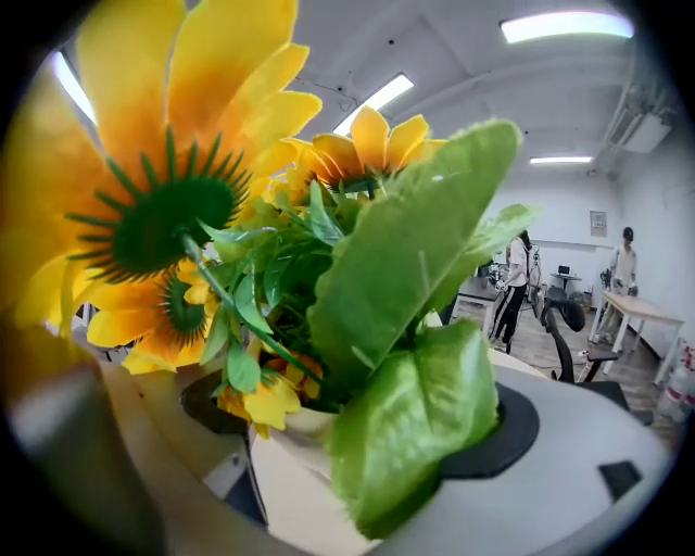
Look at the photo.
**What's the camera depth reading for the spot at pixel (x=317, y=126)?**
2.49 metres

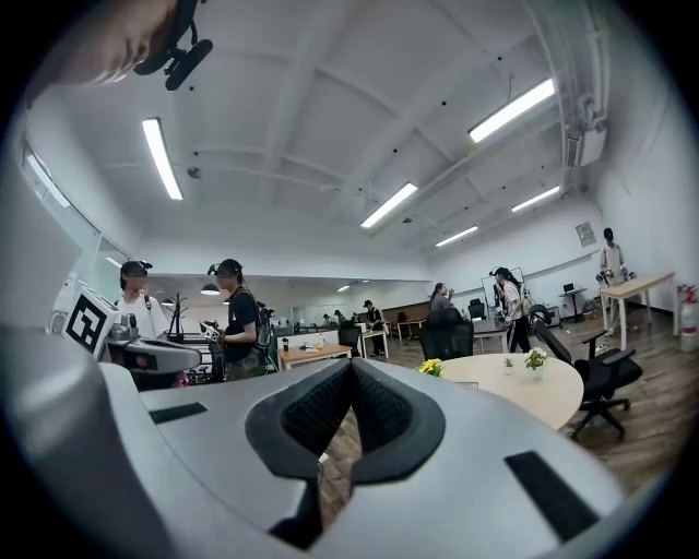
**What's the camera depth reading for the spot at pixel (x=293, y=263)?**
3.44 metres

